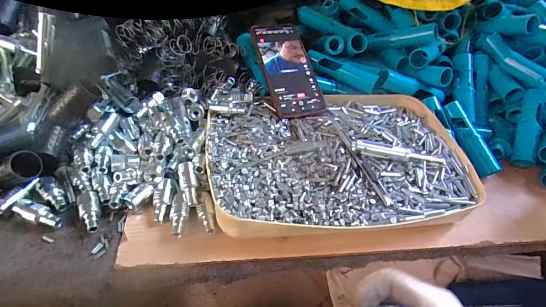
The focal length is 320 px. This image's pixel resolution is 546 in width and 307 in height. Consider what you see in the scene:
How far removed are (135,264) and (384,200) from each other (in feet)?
0.92

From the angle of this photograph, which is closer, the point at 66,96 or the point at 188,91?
the point at 66,96

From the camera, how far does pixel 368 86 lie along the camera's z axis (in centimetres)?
49.1

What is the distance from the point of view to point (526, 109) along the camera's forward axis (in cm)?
49.2

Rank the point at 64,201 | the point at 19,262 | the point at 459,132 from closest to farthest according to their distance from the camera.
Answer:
the point at 19,262 → the point at 64,201 → the point at 459,132

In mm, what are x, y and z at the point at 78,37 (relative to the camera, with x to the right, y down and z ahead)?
(-272, -162, 443)

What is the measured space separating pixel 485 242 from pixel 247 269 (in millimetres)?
289

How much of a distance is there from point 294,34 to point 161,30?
201mm

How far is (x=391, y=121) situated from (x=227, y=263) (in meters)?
0.32

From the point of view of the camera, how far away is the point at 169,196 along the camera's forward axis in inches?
14.85

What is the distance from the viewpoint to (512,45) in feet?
1.75

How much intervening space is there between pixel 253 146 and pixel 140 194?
145 millimetres

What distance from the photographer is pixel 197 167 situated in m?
0.38

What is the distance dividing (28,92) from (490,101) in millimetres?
705

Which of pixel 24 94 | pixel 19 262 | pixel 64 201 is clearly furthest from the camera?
pixel 24 94

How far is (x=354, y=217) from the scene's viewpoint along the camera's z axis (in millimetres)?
347

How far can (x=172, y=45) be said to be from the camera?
466 millimetres

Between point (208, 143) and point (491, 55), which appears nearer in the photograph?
point (208, 143)

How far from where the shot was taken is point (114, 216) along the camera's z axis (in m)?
0.37

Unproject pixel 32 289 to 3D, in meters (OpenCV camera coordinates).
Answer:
(-0.248, 0.140, 0.328)

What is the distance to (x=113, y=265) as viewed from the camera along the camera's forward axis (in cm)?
33.0

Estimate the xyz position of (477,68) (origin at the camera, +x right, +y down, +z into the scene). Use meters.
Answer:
(0.339, -0.140, 0.527)

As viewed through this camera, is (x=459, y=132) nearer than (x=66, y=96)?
No
